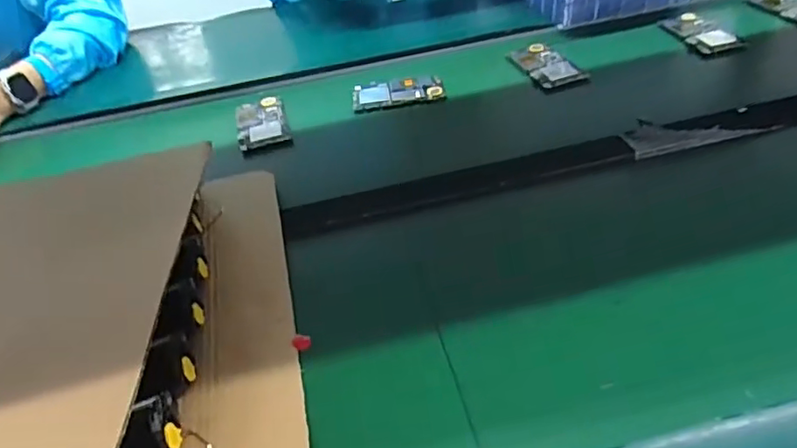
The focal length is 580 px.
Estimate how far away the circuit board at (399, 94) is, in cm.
80.1
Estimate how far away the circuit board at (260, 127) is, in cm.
78.2
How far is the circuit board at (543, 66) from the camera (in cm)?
81.5
